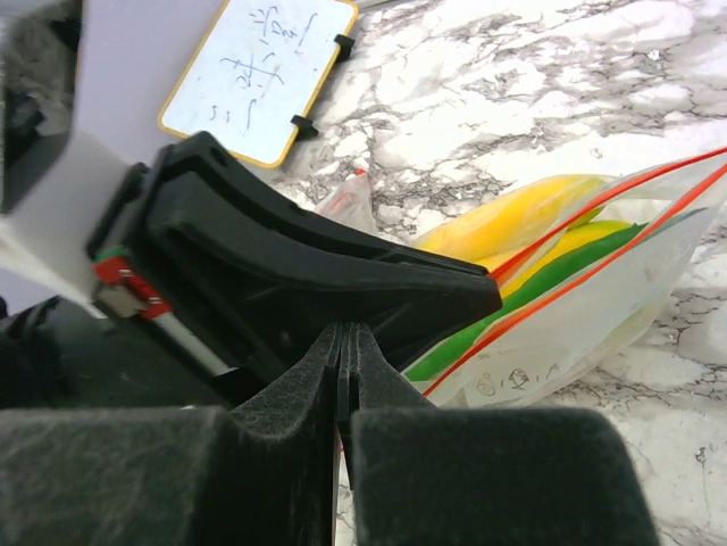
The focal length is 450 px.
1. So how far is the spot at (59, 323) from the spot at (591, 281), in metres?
approx. 0.261 metres
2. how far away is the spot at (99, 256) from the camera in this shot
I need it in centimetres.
approx. 10.4 centimetres
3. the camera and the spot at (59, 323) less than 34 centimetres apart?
yes
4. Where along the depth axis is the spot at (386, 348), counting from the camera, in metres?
approx. 0.170 metres
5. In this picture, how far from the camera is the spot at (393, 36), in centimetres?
approx. 63.8 centimetres
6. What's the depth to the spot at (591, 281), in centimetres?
approx. 26.3 centimetres
